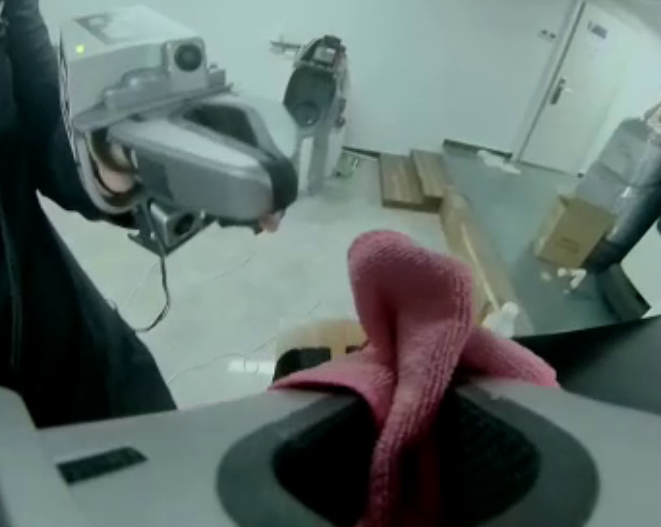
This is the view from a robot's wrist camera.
**how far between the cloth at (408, 315) and the spot at pixel (569, 288)
No need to be exact.**
2.1 meters

**how far between the spot at pixel (428, 35) and the spot at pixel (551, 101)
No need to be exact.**
1.7 meters

**how far between the spot at pixel (426, 6) and the spot at pixel (389, 120)
No need to be exact.**
1.3 meters

